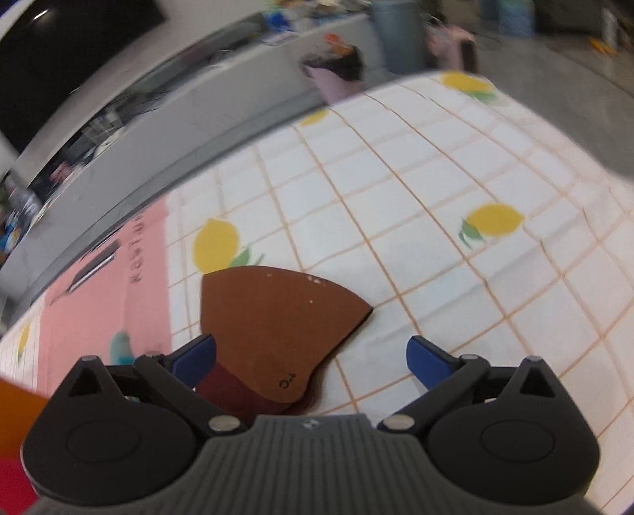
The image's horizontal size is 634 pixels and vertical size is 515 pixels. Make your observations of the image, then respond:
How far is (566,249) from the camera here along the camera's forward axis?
0.142 m

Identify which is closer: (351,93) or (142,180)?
(351,93)

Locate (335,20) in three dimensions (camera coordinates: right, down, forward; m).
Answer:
(0.116, -1.206, 1.076)

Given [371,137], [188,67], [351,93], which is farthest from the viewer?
[188,67]

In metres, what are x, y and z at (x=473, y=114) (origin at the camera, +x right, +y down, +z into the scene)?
(0.162, -0.153, 0.238)

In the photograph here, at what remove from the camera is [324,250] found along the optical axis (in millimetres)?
210

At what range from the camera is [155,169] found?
132.3 centimetres

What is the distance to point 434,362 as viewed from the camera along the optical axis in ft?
0.326

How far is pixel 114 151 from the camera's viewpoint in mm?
1155

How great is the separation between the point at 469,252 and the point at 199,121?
4.636ft

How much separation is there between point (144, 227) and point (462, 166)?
327 millimetres

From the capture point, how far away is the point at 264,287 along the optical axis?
0.677ft

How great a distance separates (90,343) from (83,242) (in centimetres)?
150.8

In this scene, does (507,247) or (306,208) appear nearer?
(507,247)

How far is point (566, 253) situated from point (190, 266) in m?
0.291

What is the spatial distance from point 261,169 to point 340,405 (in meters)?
0.226

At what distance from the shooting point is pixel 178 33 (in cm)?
102.9

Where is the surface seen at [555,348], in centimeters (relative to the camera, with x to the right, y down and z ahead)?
(13.7, 4.6, 12.0)

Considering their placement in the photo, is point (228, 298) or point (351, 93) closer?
point (228, 298)

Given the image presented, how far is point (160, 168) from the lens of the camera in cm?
133.2

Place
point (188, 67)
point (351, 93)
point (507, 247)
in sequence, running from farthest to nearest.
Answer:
point (188, 67), point (351, 93), point (507, 247)

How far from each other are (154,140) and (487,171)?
4.801ft

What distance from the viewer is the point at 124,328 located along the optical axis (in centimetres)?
23.3
